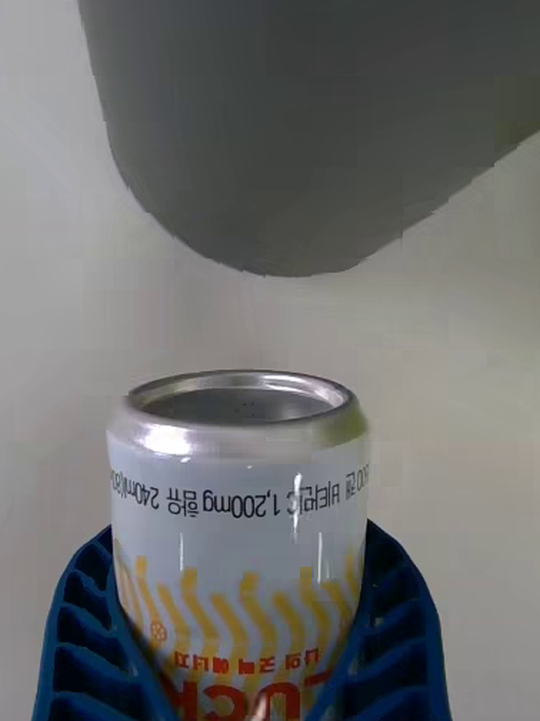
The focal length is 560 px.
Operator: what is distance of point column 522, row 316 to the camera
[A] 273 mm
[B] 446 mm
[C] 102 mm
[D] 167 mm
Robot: [A] 273 mm
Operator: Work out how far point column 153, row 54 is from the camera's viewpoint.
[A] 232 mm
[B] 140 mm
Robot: [B] 140 mm
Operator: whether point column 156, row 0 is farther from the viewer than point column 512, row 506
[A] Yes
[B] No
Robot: [B] No
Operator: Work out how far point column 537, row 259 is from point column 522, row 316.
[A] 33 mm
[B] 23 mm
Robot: [A] 33 mm
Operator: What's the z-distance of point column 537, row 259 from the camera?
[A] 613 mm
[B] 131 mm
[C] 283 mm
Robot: [C] 283 mm
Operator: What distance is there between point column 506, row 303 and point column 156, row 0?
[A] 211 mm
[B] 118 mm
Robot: [A] 211 mm
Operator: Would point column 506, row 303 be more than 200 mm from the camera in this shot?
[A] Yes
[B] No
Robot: [A] Yes
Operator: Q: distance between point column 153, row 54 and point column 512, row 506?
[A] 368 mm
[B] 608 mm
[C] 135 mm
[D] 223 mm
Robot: [D] 223 mm
